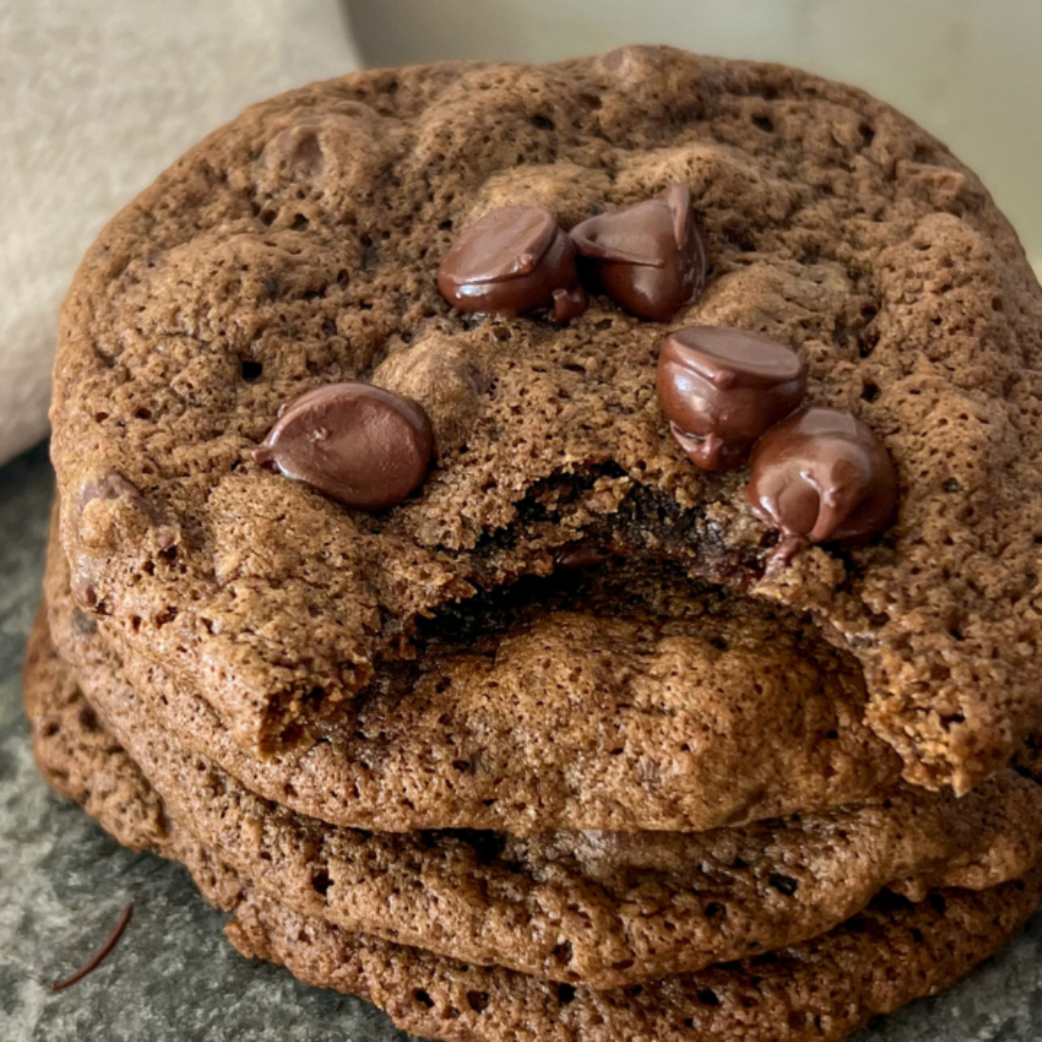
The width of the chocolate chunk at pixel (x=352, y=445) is 1.2cm.
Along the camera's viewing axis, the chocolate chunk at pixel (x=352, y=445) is 14.4cm out.
